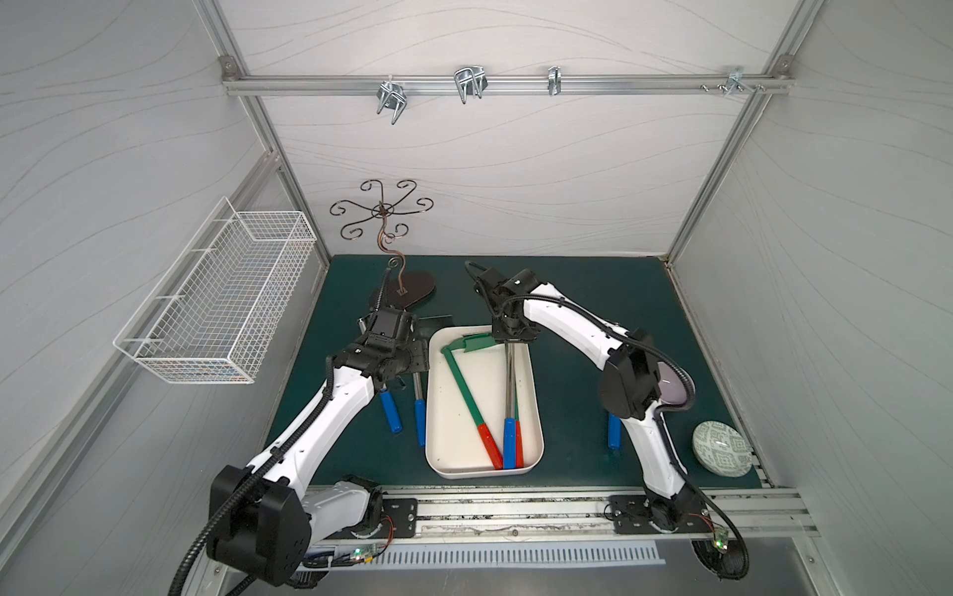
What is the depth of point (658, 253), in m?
1.267
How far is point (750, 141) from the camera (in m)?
0.916
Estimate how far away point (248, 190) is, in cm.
82.5
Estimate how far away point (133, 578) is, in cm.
57.4
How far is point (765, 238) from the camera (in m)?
0.867
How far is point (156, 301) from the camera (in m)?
0.616
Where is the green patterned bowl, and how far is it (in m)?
(721, 447), 0.836 m
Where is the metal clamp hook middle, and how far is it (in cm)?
(469, 81), 78.5 cm
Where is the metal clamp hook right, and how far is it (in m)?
(736, 79), 0.779 m
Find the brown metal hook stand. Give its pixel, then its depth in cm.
(395, 292), 111.9 cm
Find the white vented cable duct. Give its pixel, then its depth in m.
(386, 555), 0.713 m
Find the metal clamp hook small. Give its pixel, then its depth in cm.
(554, 83), 79.6 cm
